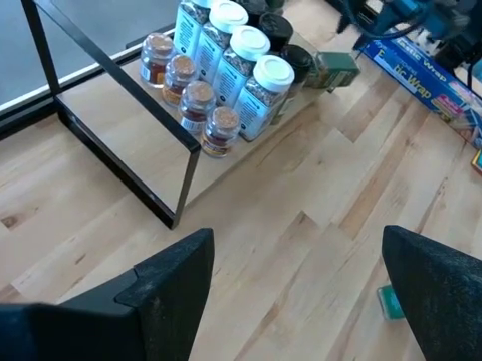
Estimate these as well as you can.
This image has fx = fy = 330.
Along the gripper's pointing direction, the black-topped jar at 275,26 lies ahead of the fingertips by 334 mm.
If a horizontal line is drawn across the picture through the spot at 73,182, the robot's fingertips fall below it.
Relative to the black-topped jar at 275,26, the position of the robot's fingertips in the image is lower.
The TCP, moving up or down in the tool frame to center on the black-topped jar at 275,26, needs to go 100 mm up.
